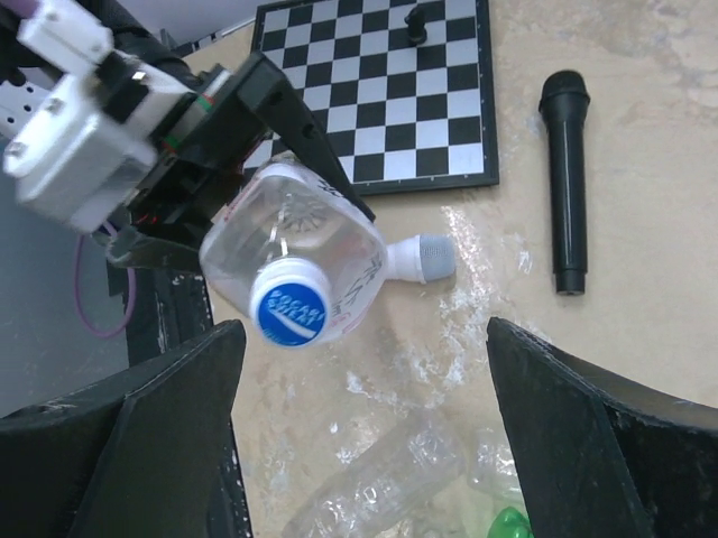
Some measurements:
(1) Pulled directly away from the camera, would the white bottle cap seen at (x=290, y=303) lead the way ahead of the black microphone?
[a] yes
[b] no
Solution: [b] no
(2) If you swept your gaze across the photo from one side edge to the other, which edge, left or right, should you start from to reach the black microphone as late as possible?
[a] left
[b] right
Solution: [a] left
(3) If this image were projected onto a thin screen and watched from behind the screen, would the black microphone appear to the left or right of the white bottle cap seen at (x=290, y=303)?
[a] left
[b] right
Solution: [a] left
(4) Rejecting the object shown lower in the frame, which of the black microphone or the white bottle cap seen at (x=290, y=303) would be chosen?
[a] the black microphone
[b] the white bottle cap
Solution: [a] the black microphone
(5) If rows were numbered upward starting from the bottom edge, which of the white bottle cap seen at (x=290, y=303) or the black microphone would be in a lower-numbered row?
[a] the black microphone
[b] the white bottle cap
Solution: [b] the white bottle cap
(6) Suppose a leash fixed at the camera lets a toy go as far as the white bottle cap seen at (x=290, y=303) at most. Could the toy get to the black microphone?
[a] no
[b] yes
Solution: [a] no
